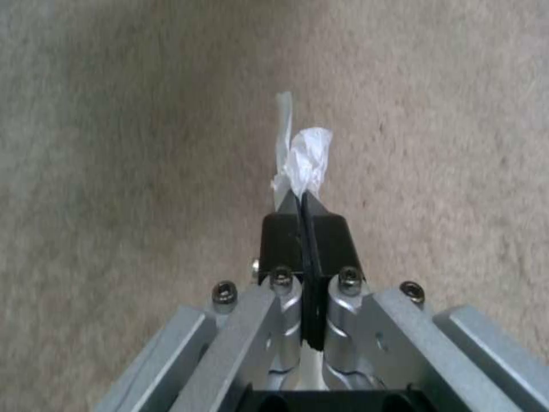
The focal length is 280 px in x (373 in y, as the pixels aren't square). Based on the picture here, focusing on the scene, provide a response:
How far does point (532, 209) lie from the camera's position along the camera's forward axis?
198mm

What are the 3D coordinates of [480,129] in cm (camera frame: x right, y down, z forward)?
(16.2, -4.6, 21.7)

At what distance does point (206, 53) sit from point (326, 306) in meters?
0.177

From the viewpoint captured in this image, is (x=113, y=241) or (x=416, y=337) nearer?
(x=416, y=337)

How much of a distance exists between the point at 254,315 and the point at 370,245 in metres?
0.120

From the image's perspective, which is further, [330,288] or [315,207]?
[315,207]

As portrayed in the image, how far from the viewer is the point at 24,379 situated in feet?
0.453

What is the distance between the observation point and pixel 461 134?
214 millimetres

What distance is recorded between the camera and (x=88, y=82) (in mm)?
196

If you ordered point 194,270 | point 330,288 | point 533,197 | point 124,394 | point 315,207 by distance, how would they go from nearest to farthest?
point 124,394
point 330,288
point 315,207
point 194,270
point 533,197

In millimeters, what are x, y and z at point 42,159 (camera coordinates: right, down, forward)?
(-151, -23, 175)

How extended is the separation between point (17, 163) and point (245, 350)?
0.193 metres

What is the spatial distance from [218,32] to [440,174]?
188mm

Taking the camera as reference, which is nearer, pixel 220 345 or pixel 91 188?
pixel 220 345

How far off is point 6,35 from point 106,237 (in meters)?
0.149

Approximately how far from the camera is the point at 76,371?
5.55 inches

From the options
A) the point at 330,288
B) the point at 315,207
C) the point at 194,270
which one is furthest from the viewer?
the point at 194,270

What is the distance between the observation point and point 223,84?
0.207 m

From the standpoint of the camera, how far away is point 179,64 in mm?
208

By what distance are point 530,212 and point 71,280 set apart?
0.998ft

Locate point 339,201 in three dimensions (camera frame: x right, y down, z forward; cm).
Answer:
(4.3, -0.2, 18.7)

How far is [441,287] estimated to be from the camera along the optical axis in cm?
17.4

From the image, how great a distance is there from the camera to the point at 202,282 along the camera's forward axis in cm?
16.0
